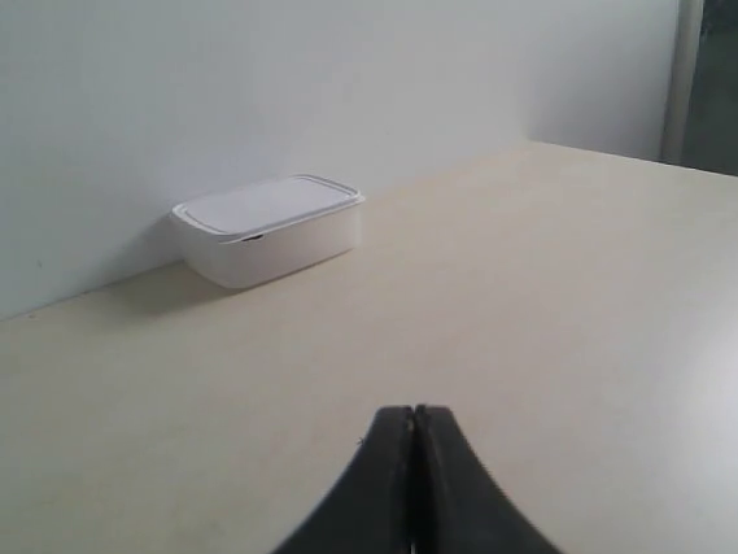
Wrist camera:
1. The length of the white container is what? Use a full sentence.
The overall length of the white container works out to 19.1 centimetres.
